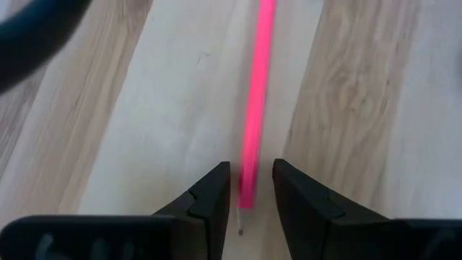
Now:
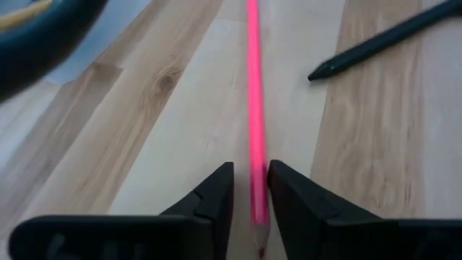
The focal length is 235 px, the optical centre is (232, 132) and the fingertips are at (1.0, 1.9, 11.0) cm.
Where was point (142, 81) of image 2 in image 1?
out of view
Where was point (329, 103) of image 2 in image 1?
[324, 17]
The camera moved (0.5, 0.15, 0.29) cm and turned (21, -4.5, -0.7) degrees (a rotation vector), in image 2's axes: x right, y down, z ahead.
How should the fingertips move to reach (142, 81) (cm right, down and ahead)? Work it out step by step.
Match in image 1: out of view, so can't triangulate
Estimated depth ≈ 13.2 cm
Right of the camera = (x − centre x) × depth ÷ focal length = (142 − 232) × 13.2 ÷ 235 = -5.1 cm
Down from the camera = (y − centre y) × depth ÷ focal length = (81 − 132) × 13.2 ÷ 235 = -2.9 cm
From the fingertips = (right, down, depth) − fingertips = (-5.1, -2.9, 13.2) − (1.0, 1.9, 11.0) = (-6.1, -4.8, 2.2) cm
Is that point where the fingertips would close? no
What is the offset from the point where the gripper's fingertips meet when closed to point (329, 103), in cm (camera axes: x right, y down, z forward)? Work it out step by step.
Match in image 1: (324, 17)
Lens distortion: small
Corrected for the turn = (324, 17) rotated by (-21, 4.5, 0.7) degrees = (336, 110)
Shift in x = 336 − 329 = 7 px, too small to triangulate
Estimated depth ≈ 10.8 cm
Right of the camera = (x − centre x) × depth ÷ focal length = (329 − 232) × 10.8 ÷ 235 = 4.5 cm
Down from the camera = (y − centre y) × depth ÷ focal length = (103 − 132) × 10.8 ÷ 235 = -1.3 cm
From the fingertips = (right, down, depth) − fingertips = (4.5, -1.3, 10.8) − (1.0, 1.9, 11.0) = (3.5, -3.2, -0.2) cm
Is that point where the fingertips would close? no
